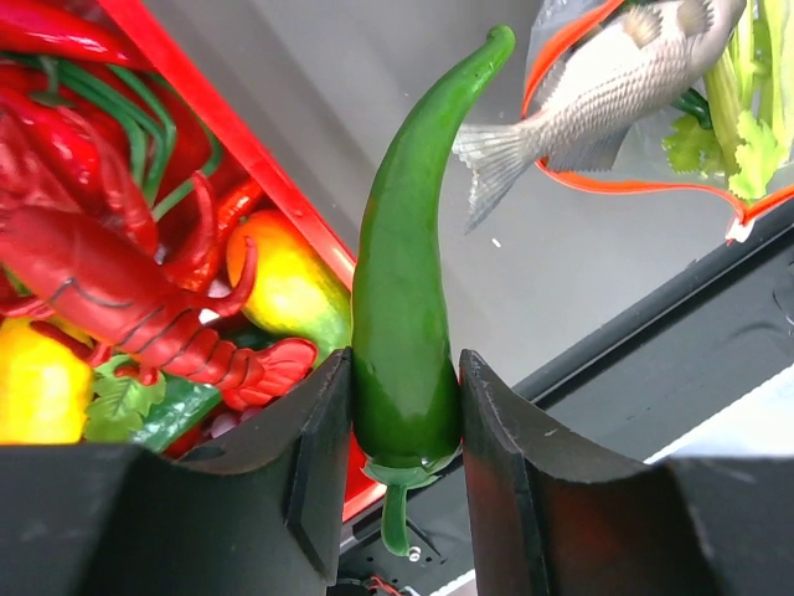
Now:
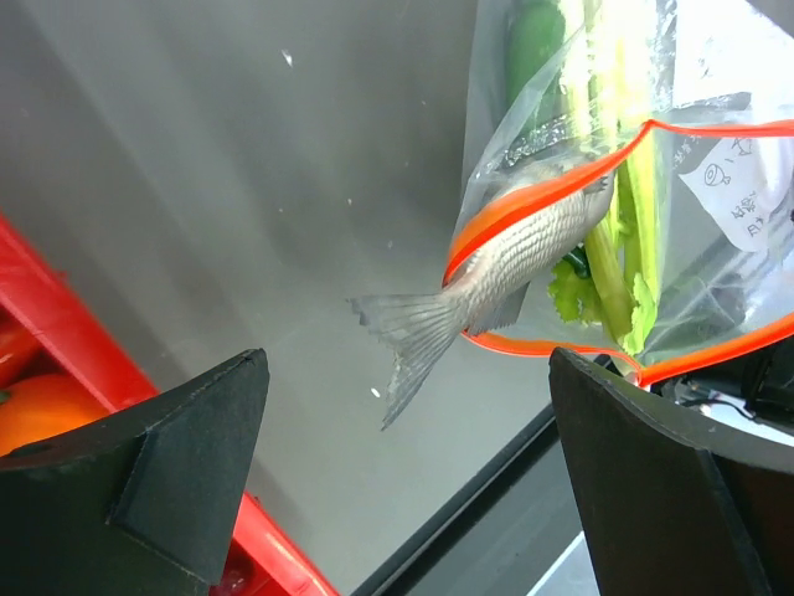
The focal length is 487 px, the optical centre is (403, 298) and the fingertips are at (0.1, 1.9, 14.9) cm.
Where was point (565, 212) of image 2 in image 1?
[658, 57]
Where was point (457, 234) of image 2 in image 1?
[528, 72]
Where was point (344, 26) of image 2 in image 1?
out of view
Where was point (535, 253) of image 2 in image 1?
[621, 97]
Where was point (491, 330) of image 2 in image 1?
[579, 172]
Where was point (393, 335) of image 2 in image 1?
[471, 155]
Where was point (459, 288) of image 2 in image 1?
[531, 122]
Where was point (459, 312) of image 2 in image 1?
[530, 142]
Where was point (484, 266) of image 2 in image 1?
[558, 105]
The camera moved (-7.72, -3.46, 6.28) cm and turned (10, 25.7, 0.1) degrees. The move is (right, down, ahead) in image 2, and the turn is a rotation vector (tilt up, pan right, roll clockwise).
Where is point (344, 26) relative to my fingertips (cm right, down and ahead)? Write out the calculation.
In image 1: out of view, so can't triangulate
Depth by eye ≈ 23.4 cm
Right of the camera = (x − centre x) × depth / focal length = (344 − 403) × 23.4 / 487 = -2.8 cm
Down from the camera = (y − centre y) × depth / focal length = (26 − 298) × 23.4 / 487 = -13.1 cm
From the fingertips = (right, down, depth) − fingertips = (-2.8, -13.1, 23.4) − (0.1, 1.9, 14.9) = (-2.9, -15.0, 8.5) cm
Between the fingers? no
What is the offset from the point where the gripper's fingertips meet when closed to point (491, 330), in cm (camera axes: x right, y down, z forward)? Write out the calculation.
In image 1: (579, 172)
Lens distortion: small
With the camera's turn undone = (579, 172) rotated by (-10, -25.7, -0.1) degrees = (351, 265)
Shift in x = 351 − 491 = -140 px
Pixels from centre = 351 − 403 = -52 px
Depth = (focal length × move right − pixels from centre × move ahead) / shift = (487 × (-7.72) − (-52) × 6.28) / (-140) = (-3759.64 − (-326.56)) / (-140) = -3433.08 / (-140) = 24.5 cm
Right of the camera = (x − centre x) × depth / focal length = (491 − 403) × 24.5 / 487 = 4.4 cm
Down from the camera = (y − centre y) × depth / focal length = (330 − 298) × 24.5 / 487 = 1.6 cm
From the fingertips = (right, down, depth) − fingertips = (4.4, 1.6, 24.5) − (0.1, 1.9, 14.9) = (4.3, -0.3, 9.6) cm
Between the fingers? no
